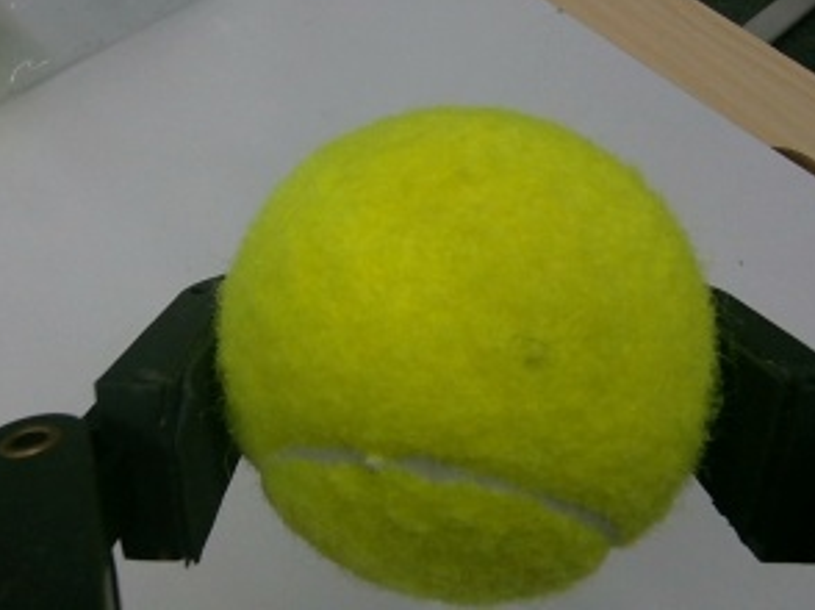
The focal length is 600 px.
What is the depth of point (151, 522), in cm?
7.1
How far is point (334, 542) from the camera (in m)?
0.067
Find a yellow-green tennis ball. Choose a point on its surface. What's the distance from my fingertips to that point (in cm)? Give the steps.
Where the fingertips would meet: at (445, 311), depth ≈ 11.2 cm
Yellow-green tennis ball: at (467, 311), depth ≈ 6.1 cm
Forward = object depth − fingertip depth = 6.1 − 11.2 = -5.1 cm
Right of the fingertips ≈ -0.2 cm
Down from the fingertips ≈ -0.3 cm
Total distance = √(forward² + right² + down²) = √((-5.1)² + (-0.2)² + (-0.3)²) = 5.1 cm
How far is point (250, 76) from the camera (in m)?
0.289
